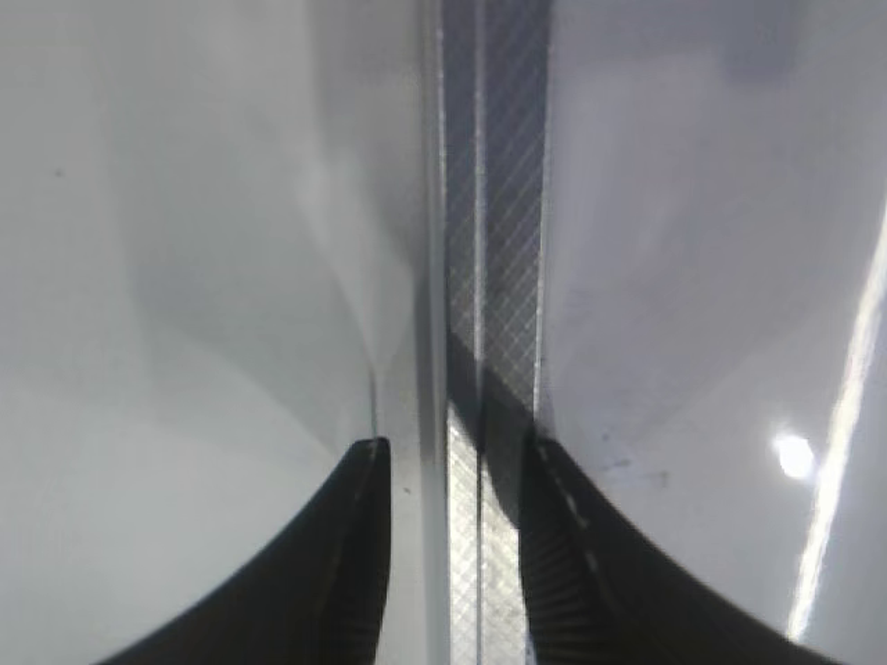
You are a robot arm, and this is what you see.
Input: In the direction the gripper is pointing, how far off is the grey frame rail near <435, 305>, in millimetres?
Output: It's 15 millimetres.
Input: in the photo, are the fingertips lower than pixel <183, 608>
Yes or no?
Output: No.
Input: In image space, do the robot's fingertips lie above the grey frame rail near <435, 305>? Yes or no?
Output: No.
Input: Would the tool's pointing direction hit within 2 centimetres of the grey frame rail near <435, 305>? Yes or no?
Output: no
